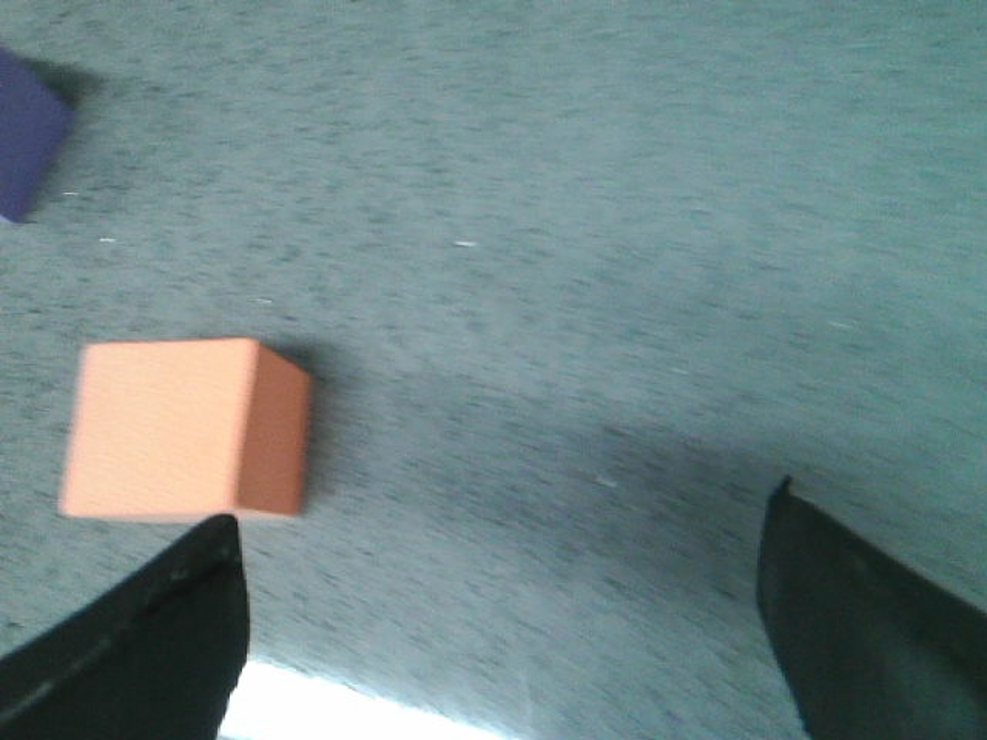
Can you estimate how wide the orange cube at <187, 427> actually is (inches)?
3.3 in, roughly.
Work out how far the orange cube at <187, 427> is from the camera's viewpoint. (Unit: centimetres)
25.5 cm from the camera.
